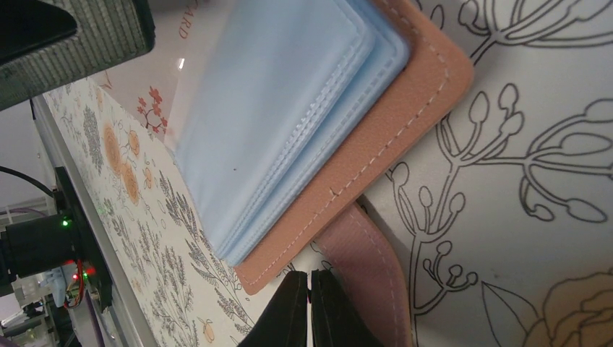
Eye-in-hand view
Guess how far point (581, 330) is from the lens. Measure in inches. That's 2.1 in.
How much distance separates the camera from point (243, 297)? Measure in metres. 0.136 m or so.
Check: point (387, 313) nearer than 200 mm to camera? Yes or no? Yes.
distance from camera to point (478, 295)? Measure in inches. About 2.5 in from the camera.
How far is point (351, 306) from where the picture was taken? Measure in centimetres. Around 6.8 cm.
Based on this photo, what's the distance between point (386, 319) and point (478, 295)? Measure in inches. Close to 1.0 in.
